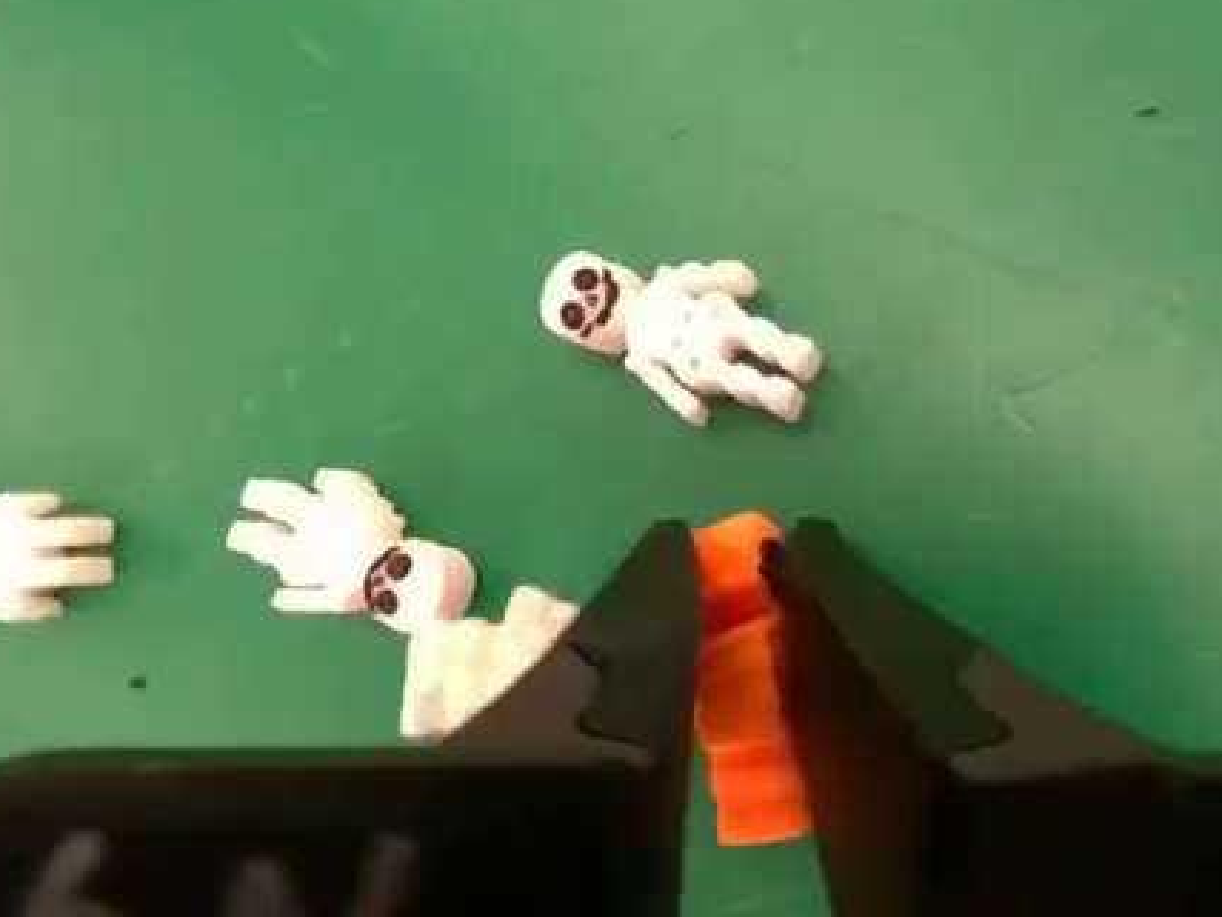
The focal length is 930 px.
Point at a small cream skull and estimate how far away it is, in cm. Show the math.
Position in the image: (669, 321)
Opposite edges: (577, 252), (804, 400)
Apparent size = √((804 − 577)² + (400 − 252)²) = 271 px
Real size ≈ 3.3 cm
Distance from the camera = focal length × real size ÷ apparent size = 930 × 3.3 ÷ 271 = 11.3 cm
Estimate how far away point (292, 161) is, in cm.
14.1
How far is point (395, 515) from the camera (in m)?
0.127
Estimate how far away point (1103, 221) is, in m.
0.108
